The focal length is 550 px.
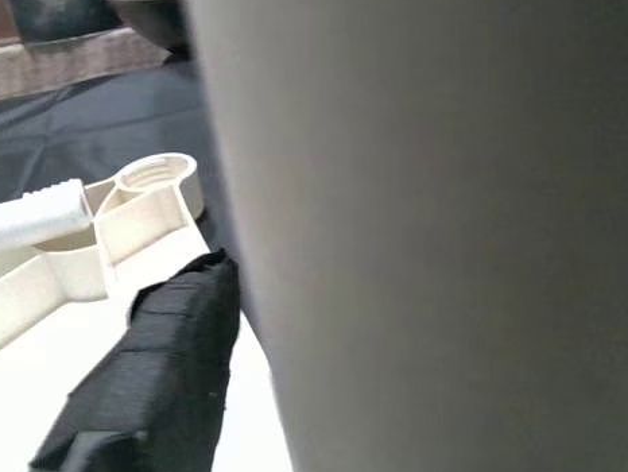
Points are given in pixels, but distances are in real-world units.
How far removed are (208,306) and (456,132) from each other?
52 mm

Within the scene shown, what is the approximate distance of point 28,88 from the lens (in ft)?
3.112

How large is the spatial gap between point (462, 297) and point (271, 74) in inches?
1.14

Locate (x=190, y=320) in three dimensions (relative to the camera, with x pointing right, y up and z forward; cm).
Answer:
(-1.8, -1.2, 7.9)

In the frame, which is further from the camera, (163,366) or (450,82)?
(163,366)

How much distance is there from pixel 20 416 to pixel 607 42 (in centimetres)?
24.5

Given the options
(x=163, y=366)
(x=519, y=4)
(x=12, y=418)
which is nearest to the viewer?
(x=519, y=4)

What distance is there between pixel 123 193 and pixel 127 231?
0.095 feet

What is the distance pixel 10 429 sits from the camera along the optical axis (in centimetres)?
21.6

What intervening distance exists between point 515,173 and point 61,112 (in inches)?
23.30

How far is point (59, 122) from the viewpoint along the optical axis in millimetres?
531

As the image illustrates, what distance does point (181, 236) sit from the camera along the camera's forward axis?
31.3cm

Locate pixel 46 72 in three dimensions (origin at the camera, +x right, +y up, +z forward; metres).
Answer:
(-0.468, 0.287, 0.943)

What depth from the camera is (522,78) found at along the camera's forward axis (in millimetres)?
42

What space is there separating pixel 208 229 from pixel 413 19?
0.288 m

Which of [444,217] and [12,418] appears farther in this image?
[12,418]

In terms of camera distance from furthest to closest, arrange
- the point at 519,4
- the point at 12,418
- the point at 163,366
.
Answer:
the point at 12,418 → the point at 163,366 → the point at 519,4

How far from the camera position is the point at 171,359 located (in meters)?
0.070

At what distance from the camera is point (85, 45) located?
36.80 inches

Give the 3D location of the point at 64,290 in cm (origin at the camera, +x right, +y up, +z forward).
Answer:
(-12.7, -2.8, 27.9)

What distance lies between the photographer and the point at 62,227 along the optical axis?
0.924ft

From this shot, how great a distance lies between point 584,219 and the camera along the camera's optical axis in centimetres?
4.7

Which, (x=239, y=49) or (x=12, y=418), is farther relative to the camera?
(x=12, y=418)
